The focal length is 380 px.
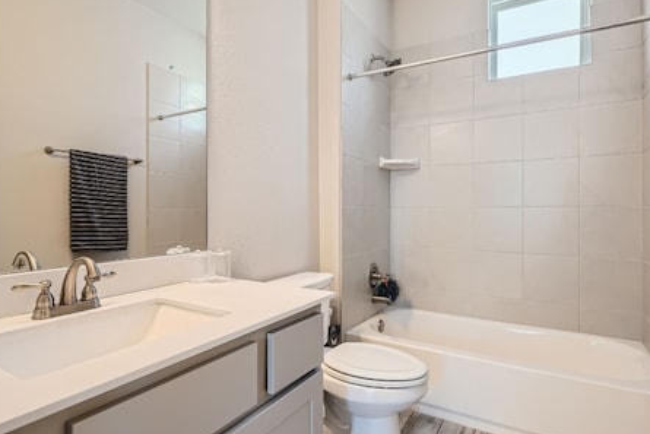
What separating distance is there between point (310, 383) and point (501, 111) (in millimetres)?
2116

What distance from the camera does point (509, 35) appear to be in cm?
254

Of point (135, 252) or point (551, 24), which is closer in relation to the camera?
point (135, 252)

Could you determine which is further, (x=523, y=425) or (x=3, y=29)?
(x=523, y=425)

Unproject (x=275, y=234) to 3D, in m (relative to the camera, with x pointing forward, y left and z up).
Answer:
(1.85, 0.24, -0.08)

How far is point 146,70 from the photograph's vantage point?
129 cm

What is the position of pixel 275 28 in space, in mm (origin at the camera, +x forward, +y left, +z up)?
(1837, 240, 917)

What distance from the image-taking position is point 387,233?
109 inches

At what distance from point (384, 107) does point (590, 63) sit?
124 cm

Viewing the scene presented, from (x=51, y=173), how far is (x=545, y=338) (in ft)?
8.38

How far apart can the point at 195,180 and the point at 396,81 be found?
6.14ft

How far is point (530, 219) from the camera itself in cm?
236

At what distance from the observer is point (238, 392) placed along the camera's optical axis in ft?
2.86

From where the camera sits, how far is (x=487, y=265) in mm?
2497

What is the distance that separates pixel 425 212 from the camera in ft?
8.80

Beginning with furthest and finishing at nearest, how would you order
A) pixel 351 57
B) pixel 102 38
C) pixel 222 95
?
pixel 351 57 → pixel 222 95 → pixel 102 38

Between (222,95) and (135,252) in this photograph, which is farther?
(222,95)

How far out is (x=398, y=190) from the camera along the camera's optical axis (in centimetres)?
278

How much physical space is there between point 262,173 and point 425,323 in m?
1.59

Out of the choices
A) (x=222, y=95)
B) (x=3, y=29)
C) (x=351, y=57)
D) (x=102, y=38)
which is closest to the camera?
(x=3, y=29)

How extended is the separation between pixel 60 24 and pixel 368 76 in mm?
1737

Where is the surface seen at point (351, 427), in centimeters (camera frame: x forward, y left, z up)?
(171, -12, -94)

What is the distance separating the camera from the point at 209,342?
79cm
